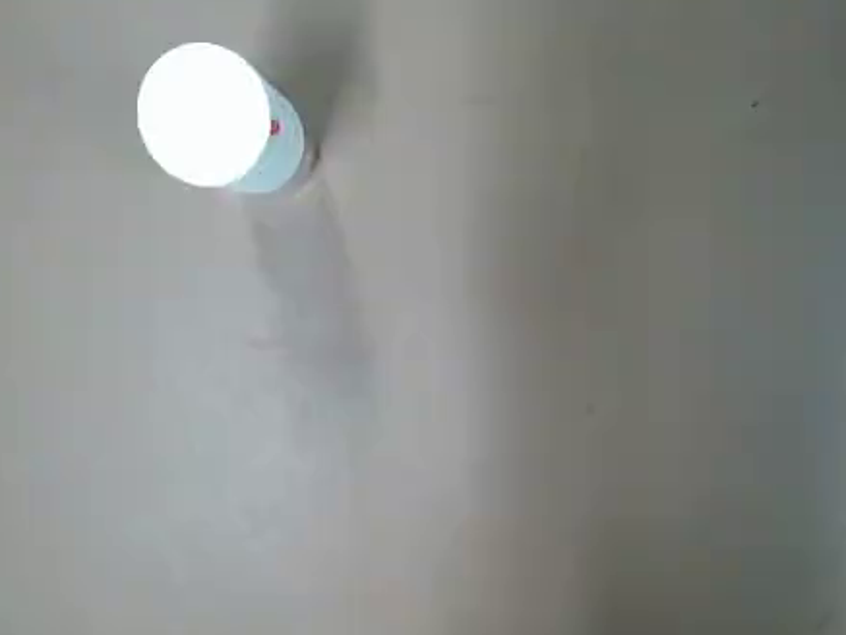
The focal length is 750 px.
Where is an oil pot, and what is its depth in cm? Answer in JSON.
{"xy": [210, 117], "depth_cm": 32.9}
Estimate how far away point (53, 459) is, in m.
0.56
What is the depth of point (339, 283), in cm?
52.4
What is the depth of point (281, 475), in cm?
56.2
